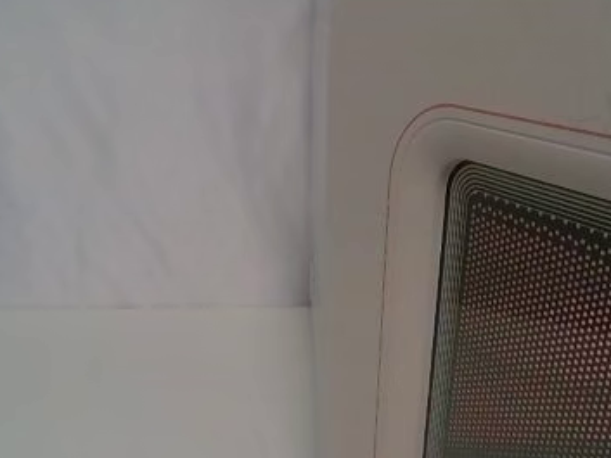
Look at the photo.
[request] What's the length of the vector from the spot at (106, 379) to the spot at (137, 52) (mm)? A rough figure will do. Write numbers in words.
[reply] two hundred thirty-one millimetres
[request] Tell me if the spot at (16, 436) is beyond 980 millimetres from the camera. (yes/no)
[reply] no
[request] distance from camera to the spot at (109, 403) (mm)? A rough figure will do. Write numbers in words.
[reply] four hundred thirty-eight millimetres
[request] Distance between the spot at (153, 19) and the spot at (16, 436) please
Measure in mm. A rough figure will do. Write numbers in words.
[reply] two hundred ninety-one millimetres
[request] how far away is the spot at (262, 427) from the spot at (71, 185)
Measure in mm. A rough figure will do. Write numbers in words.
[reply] two hundred forty-seven millimetres
